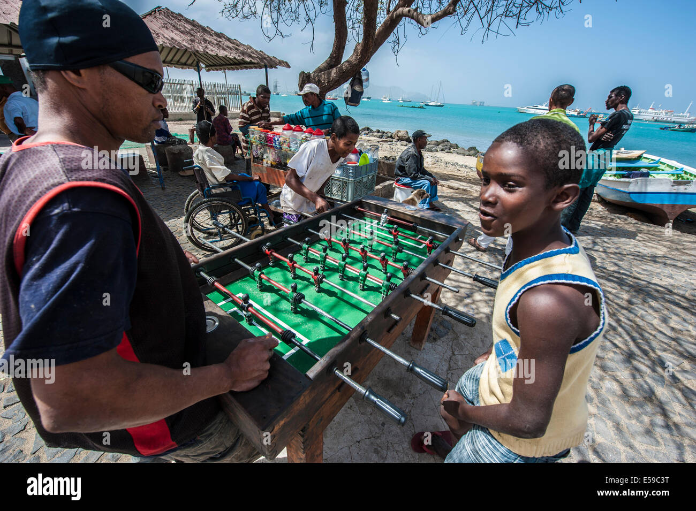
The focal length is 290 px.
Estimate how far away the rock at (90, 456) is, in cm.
214.8
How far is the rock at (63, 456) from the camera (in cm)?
215.0
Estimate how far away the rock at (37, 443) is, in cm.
216.4
